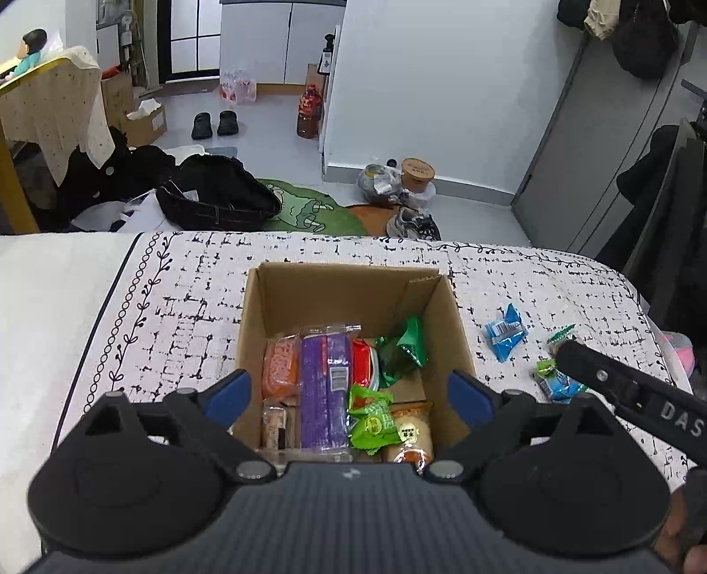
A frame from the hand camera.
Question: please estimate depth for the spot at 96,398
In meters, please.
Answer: 0.234 m

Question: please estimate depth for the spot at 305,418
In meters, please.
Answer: 0.237 m

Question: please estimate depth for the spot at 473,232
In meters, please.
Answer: 1.279 m

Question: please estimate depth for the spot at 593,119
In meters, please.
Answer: 0.856 m

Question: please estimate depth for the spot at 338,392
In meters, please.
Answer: 0.247 m

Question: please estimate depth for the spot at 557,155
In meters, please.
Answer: 1.103 m

